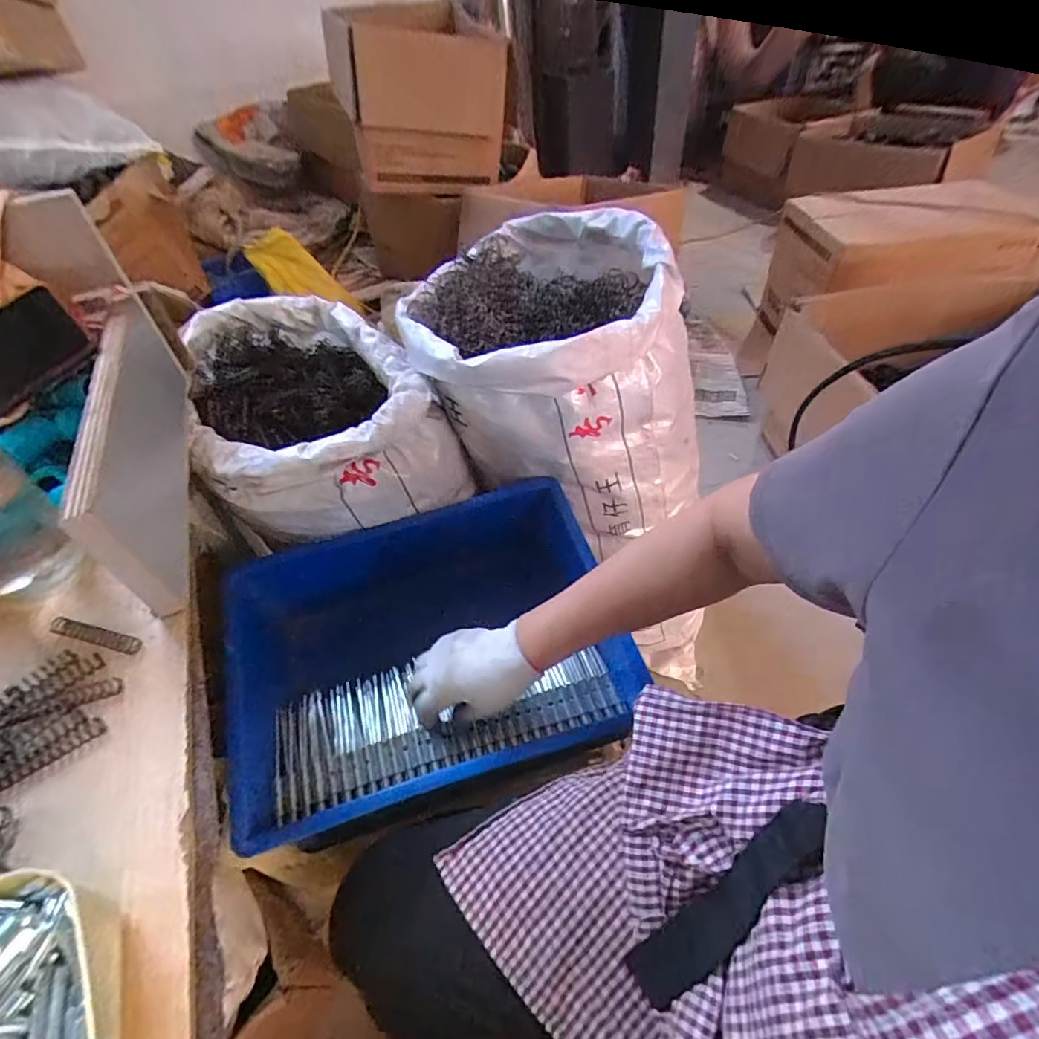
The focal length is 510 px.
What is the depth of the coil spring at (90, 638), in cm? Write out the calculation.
Endpoints: (50, 623), (141, 649)
True size ~ 6.9 cm
Size in the image = sqrt((141 - 50)**2 + (649 - 623)**2) = 95 px
Depth = focal length * true size / size in the image = 510 * 6.9 / 95 = 37.0 cm
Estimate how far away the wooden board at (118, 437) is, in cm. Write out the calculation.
Endpoints: (130, 297), (130, 592)
True size ~ 27.0 cm
Size in the image = 592 - 297 = 295 px
Depth = focal length * true size / size in the image = 510 * 27.0 / 295 = 46.7 cm
